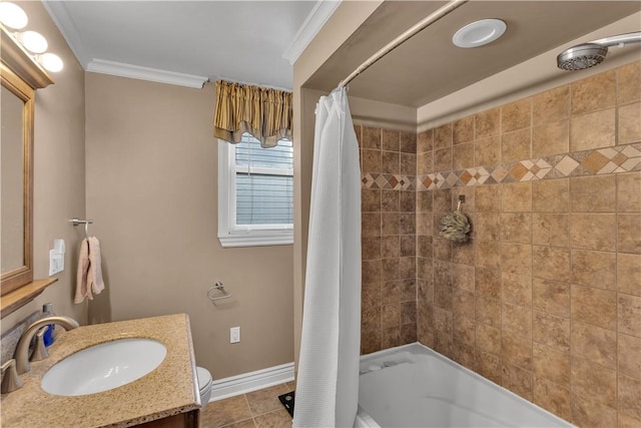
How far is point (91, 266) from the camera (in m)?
1.707
